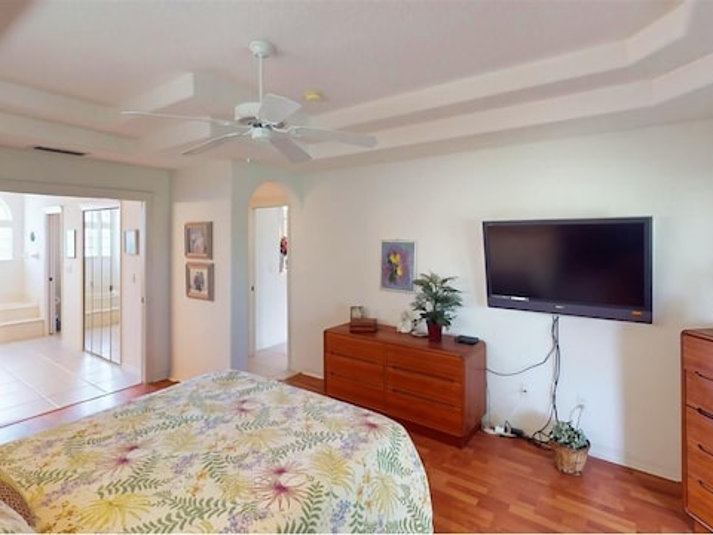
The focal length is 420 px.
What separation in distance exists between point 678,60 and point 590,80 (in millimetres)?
398

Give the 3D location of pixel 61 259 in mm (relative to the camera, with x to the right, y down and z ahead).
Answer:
(-4377, -120, 6457)

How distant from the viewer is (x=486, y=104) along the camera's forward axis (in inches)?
103

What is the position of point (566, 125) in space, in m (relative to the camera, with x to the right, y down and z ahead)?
(1.35, -0.91, 2.60)

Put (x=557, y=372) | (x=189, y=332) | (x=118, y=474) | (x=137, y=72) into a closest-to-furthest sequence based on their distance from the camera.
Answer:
(x=118, y=474)
(x=137, y=72)
(x=557, y=372)
(x=189, y=332)

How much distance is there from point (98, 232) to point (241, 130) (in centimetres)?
422

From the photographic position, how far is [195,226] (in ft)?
14.3

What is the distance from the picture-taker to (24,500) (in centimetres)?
133

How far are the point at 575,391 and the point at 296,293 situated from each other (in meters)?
2.95

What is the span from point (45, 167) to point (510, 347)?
4.26m

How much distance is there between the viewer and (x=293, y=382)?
177 inches

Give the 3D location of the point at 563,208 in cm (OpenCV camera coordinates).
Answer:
(151, -43, 295)

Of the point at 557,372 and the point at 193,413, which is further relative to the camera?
the point at 557,372

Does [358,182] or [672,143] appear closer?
[672,143]

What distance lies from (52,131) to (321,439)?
3121 mm

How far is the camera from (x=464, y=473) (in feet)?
8.92

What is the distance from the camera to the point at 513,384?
323cm

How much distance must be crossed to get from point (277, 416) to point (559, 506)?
5.65ft

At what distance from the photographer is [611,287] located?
8.45 feet

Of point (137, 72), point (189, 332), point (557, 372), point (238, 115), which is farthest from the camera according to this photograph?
point (189, 332)

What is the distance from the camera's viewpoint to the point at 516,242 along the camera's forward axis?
297 centimetres

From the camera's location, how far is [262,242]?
5791mm

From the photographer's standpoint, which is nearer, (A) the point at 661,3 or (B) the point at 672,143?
(A) the point at 661,3
